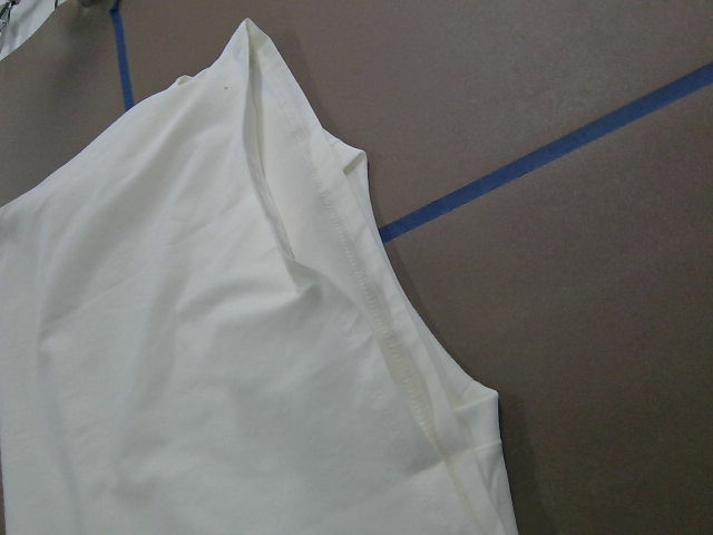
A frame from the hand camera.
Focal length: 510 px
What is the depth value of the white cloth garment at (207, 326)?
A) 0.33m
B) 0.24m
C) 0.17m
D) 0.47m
A
